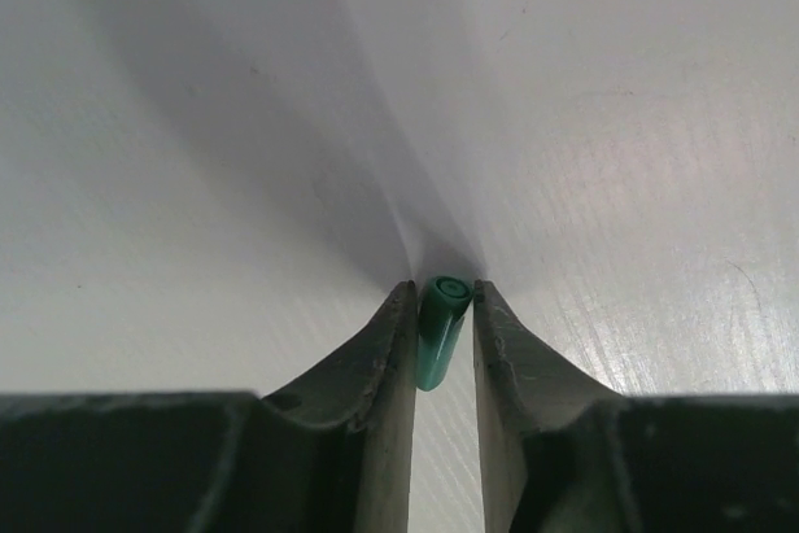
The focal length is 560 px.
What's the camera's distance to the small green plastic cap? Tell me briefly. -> It's about 0.139 m away.
